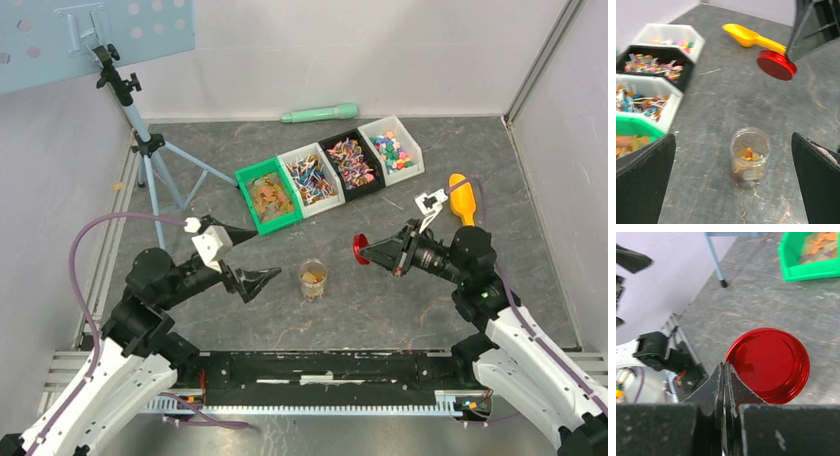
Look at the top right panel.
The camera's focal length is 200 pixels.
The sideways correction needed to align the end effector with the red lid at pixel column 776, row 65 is 6.2 centimetres right.
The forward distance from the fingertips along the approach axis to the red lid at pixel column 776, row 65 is 15.6 centimetres.
